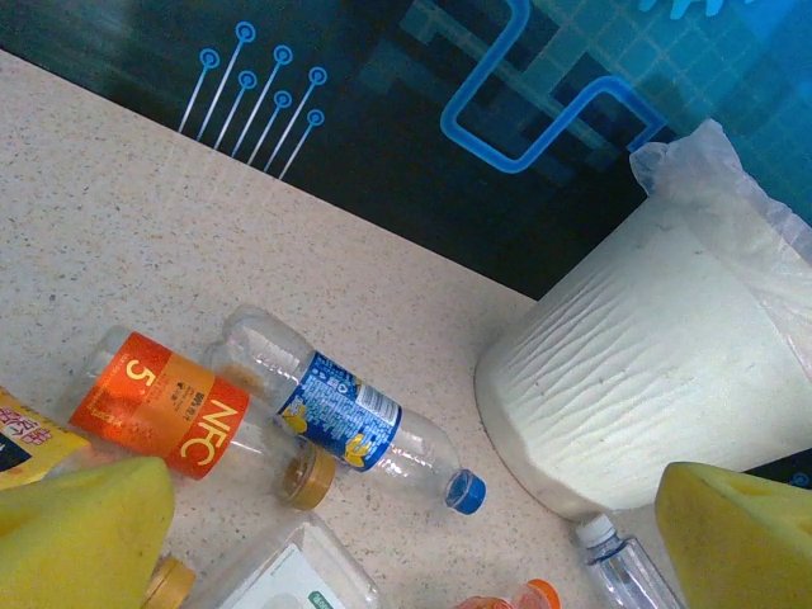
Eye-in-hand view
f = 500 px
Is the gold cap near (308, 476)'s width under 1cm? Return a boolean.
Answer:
False
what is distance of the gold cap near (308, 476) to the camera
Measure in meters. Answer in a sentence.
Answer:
The estimated depth of the gold cap near (308, 476) from the camera is 0.306m.
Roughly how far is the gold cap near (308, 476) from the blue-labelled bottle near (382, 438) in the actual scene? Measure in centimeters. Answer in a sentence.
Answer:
From the gold cap near (308, 476) to the blue-labelled bottle near (382, 438) it is 5.8cm.
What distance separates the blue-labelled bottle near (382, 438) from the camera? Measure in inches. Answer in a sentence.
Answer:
The blue-labelled bottle near (382, 438) has a depth from the camera of 13.5in.
